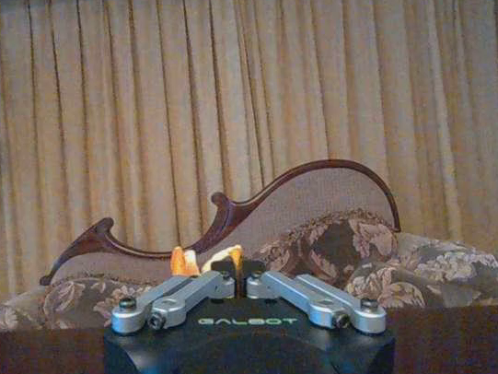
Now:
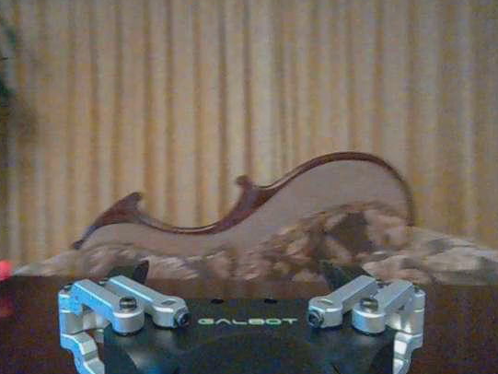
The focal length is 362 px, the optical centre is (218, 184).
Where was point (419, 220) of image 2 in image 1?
[404, 226]
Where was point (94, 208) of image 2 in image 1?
[66, 237]
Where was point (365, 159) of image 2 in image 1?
[345, 167]
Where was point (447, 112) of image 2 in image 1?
[423, 113]
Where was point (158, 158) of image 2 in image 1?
[131, 180]
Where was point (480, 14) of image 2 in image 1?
[445, 14]
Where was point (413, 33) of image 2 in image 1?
[382, 36]
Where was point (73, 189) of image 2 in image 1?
[42, 218]
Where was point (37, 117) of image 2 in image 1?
[0, 145]
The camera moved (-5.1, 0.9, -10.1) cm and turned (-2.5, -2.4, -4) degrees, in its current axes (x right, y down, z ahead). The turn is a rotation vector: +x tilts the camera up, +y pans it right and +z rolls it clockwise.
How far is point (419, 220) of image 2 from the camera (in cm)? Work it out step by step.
In image 1: (404, 226)
Lens distortion: small
With the camera's turn undone = (404, 226) rotated by (2.5, 2.4, 4) degrees = (420, 224)
Disparity in y = 224 - 220 = 4 px, too small to triangulate
Estimated depth ≈ 223.7 cm
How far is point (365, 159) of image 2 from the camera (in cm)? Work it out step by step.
In image 1: (345, 167)
Lens distortion: small
With the camera's turn undone = (345, 167) rotated by (2.5, 2.4, 4) degrees = (364, 160)
Disparity in x = 364 - 365 = -1 px, too small to triangulate
Estimated depth ≈ 172.5 cm
